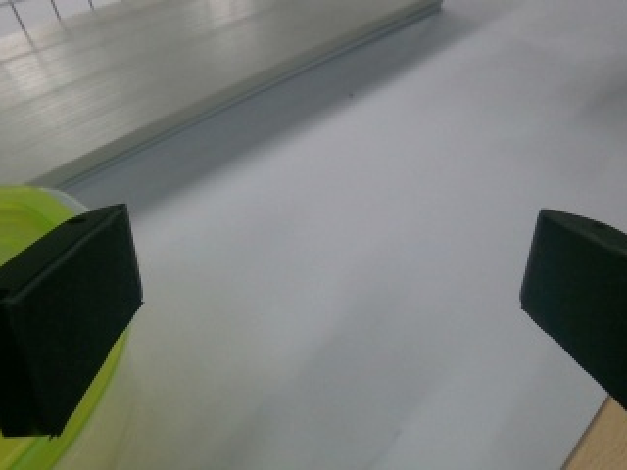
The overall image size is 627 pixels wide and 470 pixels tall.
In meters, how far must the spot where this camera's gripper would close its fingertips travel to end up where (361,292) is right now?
0.081

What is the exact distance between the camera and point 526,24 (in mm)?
358

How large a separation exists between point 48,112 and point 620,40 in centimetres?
42.4

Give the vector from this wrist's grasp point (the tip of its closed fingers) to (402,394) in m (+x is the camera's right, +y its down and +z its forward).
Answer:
(0.027, 0.058, 0.049)

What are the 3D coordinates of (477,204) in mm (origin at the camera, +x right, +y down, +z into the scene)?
(86, -16, 226)

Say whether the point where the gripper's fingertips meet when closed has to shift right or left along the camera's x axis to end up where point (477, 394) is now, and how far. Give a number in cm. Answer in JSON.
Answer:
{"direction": "right", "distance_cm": 5.5}

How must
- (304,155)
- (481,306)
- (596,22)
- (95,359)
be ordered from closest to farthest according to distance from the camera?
1. (95,359)
2. (481,306)
3. (304,155)
4. (596,22)

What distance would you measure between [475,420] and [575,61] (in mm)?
295

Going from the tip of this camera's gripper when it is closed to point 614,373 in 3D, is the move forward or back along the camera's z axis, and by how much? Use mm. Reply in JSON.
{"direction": "back", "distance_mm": 38}

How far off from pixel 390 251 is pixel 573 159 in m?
0.137

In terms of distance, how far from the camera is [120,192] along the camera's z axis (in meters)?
0.217

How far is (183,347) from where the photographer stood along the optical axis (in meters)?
0.167

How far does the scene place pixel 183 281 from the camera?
0.613 feet

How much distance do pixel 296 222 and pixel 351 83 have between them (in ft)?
0.428

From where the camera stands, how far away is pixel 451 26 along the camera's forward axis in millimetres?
351

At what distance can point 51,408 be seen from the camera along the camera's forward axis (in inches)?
2.49

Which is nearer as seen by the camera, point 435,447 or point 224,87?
point 435,447

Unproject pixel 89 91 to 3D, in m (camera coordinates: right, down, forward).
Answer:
(-0.133, -0.085, 0.247)

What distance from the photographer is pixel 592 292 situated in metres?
0.077

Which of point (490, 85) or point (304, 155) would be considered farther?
point (490, 85)

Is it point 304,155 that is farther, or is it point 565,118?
point 565,118

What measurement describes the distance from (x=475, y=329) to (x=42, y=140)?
23.2cm

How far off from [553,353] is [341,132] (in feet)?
0.525

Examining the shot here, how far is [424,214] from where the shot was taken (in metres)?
0.220

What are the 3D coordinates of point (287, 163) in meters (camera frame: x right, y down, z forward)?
(-0.015, -0.040, 0.238)

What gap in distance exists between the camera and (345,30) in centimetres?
30.5

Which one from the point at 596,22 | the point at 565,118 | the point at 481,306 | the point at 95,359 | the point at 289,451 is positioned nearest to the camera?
the point at 95,359
